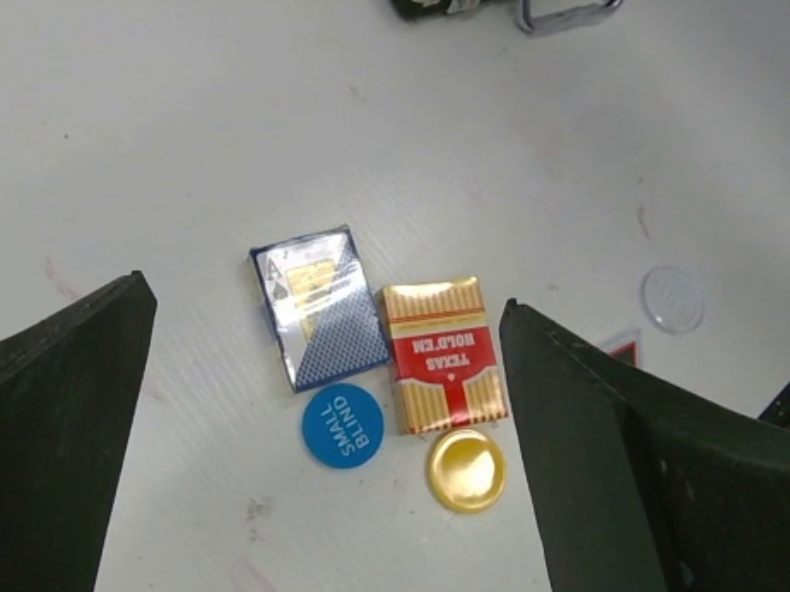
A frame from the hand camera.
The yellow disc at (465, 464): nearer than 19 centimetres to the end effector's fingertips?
Nope.

